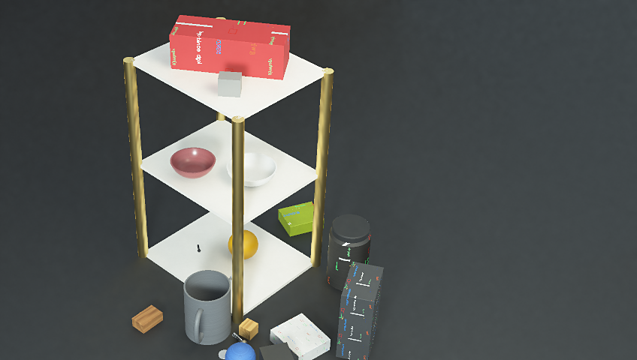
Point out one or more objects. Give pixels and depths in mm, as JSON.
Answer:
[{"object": "box", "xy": [230, 46], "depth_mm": 1705}, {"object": "jar", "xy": [346, 247], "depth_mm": 1905}]

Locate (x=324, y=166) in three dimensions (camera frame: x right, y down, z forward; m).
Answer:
(0.012, -0.027, 1.882)

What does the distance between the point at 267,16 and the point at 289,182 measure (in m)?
1.19

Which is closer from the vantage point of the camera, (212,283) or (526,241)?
(212,283)

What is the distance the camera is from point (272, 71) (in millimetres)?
1725

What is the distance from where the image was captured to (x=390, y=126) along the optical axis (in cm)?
248.4

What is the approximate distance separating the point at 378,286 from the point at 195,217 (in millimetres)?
547

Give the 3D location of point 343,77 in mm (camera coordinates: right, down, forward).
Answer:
(69, -280, 2670)

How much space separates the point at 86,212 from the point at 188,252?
10.62 inches

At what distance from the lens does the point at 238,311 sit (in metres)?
1.87

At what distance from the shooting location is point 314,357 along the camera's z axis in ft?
5.98

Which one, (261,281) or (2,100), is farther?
(2,100)

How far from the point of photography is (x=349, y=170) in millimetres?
2319

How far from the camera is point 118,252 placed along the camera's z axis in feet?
6.70

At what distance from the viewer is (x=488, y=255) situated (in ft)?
6.87

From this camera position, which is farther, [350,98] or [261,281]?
[350,98]

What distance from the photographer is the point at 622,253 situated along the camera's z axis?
6.956 feet

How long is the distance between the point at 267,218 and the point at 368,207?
23.4 cm
